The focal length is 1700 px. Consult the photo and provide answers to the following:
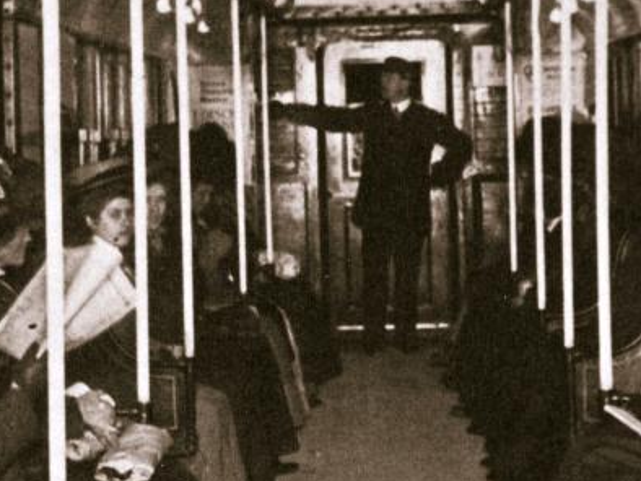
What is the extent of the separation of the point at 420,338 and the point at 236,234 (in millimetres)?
3266

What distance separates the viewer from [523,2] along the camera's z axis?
12.6m

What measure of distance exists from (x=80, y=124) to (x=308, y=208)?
312 cm

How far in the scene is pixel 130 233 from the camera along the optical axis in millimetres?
5897

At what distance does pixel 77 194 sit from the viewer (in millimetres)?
5828

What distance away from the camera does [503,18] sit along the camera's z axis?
506 inches

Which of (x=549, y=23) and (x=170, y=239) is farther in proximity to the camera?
(x=549, y=23)

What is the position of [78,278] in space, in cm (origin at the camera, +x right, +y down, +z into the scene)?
(-66, 11, 466)

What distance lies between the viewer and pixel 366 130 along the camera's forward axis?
1149 cm

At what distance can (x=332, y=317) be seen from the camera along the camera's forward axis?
40.8 ft

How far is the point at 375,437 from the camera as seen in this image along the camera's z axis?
8.49 metres

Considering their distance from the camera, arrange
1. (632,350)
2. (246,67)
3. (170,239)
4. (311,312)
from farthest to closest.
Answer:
(246,67)
(311,312)
(170,239)
(632,350)

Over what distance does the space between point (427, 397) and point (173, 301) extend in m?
3.31

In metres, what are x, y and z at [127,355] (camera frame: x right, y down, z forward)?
(-0.66, 0.39, 5.81)

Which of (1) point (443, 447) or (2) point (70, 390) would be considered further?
(1) point (443, 447)

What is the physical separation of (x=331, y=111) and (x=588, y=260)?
3943mm

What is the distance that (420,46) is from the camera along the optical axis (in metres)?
13.0

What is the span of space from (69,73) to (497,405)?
137 inches

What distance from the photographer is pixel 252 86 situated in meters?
13.0

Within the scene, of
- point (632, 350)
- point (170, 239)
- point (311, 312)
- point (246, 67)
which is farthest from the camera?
point (246, 67)

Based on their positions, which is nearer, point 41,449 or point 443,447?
point 41,449

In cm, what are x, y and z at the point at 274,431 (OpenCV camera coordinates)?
(-21, 87, 773)

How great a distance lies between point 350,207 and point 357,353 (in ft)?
4.48
